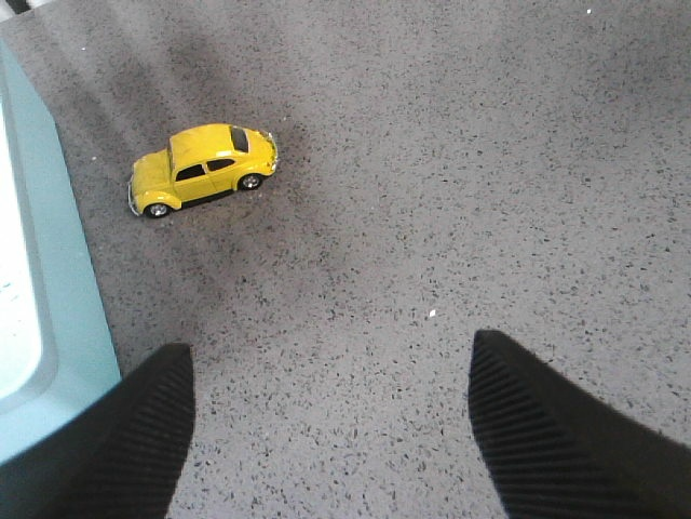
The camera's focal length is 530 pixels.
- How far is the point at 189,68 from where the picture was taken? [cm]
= 47.7
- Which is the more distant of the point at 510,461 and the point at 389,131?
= point at 389,131
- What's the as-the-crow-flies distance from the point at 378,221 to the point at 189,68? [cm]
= 24.5
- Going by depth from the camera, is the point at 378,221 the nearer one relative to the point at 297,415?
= no
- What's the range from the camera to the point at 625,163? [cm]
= 34.8
